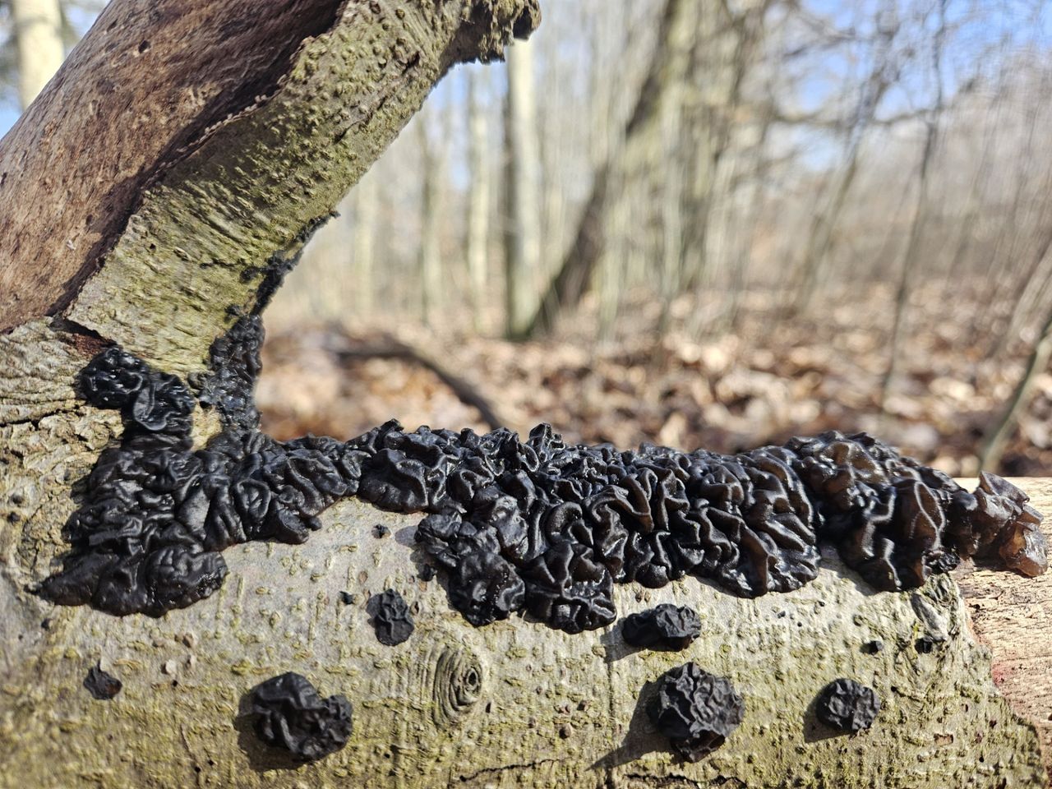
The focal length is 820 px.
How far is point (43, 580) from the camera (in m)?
0.129
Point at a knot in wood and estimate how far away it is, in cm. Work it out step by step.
Position in the image: (455, 684)
Edges: (446, 725), (464, 649)
Apparent span = √((464 - 446)² + (725 - 649)²) = 78 px
Real span ≈ 1.2 cm
Depth = focal length × real span / apparent span = 820 × 1.2 / 78 = 12.6 cm
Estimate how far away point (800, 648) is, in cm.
13.6
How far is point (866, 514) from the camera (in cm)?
14.4
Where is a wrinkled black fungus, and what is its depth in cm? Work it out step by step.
Position in the image: (505, 505)
Edges: (93, 483), (1043, 542)
Apparent span = √((1043 - 93)² + (542 - 483)²) = 952 px
Real span ≈ 16.5 cm
Depth = focal length × real span / apparent span = 820 × 16.5 / 952 = 14.2 cm
